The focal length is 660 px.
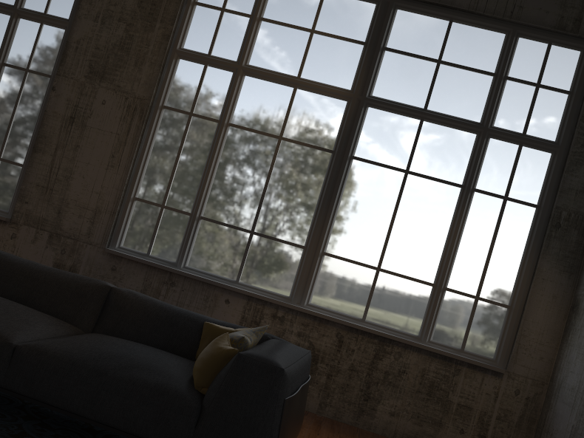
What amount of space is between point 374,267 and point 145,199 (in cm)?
254

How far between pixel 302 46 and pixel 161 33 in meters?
1.53

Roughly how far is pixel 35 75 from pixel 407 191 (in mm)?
4284

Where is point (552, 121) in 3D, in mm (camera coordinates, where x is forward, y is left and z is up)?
(6624, -2596, 969)

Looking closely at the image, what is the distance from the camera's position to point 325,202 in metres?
6.75

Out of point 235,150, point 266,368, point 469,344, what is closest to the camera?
point 266,368

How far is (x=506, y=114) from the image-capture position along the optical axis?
669cm

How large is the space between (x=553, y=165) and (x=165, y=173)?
156 inches

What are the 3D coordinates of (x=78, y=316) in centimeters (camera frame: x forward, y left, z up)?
(429, 141, -65)

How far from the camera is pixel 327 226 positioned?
22.0ft

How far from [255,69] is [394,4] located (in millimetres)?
1588

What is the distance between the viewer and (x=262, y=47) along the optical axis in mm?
7059

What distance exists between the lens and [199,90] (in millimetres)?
7076

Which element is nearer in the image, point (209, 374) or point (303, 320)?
point (209, 374)

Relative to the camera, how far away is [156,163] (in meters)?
7.05

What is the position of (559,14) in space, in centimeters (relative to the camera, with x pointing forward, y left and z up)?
(667, -267, 204)

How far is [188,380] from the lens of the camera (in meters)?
3.51

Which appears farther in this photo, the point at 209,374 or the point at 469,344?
the point at 469,344

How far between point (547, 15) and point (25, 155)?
5.68m

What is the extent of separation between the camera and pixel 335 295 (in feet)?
21.9

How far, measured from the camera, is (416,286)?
6.58m

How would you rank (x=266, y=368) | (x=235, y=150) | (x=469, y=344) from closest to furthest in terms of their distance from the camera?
(x=266, y=368)
(x=469, y=344)
(x=235, y=150)

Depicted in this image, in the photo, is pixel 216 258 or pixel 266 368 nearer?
pixel 266 368
